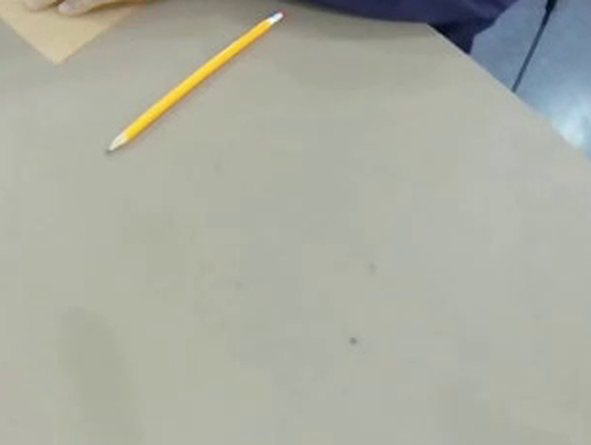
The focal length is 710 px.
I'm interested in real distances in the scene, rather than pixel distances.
Measure the straight-line distance from pixel x=217, y=129 to pixel x=217, y=360. No need to be exact. They're about 16 centimeters apart.
Measure the straight-line distance from pixel x=96, y=219 to pixel x=57, y=373. No need to be exact. They're about 10 centimeters apart.
Measure the straight-line distance from pixel x=330, y=77 to pixel x=264, y=404. No need to be exact. They're about 25 centimeters apart.
I want to know how far pixel x=57, y=373 is from the camera. No need to be exact. Looks like 41 centimeters.
Can you tell me whether pixel x=264, y=404 or pixel x=330, y=77 is closer to the camera? Pixel x=264, y=404, I think.
